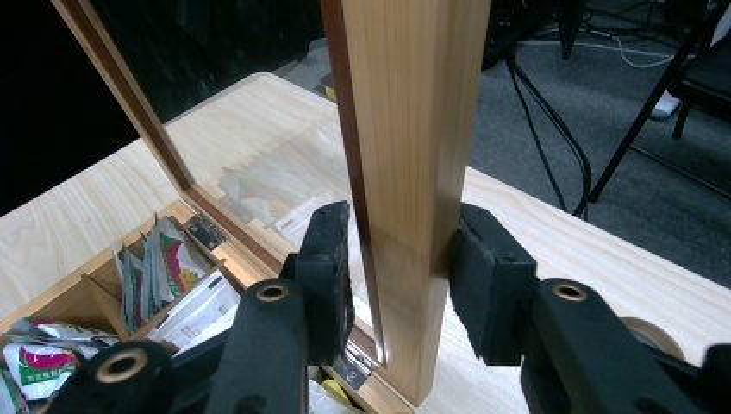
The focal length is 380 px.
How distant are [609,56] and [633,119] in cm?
43.1

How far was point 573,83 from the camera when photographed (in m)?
1.46

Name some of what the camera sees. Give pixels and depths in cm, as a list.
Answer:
- lid (406, 173): 7.4 cm

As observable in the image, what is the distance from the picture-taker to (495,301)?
0.08m

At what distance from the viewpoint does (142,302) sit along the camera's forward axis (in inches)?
8.83

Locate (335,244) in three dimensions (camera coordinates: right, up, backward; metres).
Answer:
(-0.006, -0.008, -0.078)

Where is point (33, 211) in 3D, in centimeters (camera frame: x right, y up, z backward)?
(-36.5, -0.4, -41.0)

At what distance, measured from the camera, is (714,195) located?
106.6 cm

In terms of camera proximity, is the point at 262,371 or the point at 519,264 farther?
the point at 519,264

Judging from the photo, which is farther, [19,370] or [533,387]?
[19,370]

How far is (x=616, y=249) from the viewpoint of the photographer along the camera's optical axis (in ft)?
0.99

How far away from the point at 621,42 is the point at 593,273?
5.874 feet

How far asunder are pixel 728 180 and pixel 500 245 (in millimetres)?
1448

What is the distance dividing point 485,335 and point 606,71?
179.4 cm

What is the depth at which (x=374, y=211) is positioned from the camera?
3.45 inches

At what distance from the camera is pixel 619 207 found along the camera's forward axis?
1075 mm

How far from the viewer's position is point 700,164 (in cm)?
113.5

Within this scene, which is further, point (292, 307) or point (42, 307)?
point (42, 307)
